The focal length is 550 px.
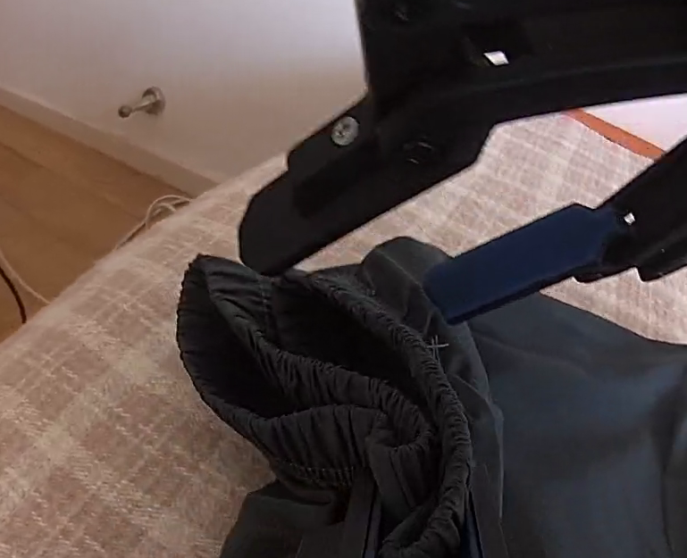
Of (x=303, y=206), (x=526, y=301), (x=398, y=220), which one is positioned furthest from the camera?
(x=398, y=220)

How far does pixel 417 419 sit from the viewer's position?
0.11 metres

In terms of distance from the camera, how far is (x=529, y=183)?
33.1cm

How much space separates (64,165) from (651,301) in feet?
3.17

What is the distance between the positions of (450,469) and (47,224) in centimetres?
85.2

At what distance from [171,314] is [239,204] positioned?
79 mm

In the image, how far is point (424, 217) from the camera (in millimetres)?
273

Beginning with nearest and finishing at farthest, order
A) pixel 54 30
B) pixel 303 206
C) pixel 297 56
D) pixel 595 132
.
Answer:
pixel 303 206
pixel 595 132
pixel 297 56
pixel 54 30

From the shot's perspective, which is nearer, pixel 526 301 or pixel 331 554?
pixel 331 554

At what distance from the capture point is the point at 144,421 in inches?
6.16

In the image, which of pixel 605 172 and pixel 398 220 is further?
pixel 605 172

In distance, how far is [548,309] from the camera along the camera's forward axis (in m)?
0.21

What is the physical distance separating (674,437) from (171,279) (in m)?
0.20

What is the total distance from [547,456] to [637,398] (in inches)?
2.17

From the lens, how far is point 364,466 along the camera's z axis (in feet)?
0.35

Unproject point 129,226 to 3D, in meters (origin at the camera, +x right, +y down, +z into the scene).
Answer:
(-0.333, -0.087, 0.807)

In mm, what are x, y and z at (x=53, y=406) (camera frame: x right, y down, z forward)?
(-94, 37, 154)

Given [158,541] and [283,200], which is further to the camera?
[158,541]

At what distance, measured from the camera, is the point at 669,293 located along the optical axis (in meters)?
0.27

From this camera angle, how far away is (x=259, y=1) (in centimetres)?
67.3

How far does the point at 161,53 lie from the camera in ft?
2.60

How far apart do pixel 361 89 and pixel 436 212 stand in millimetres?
447

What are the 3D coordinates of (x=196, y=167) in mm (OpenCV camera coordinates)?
(-246, -187, 876)
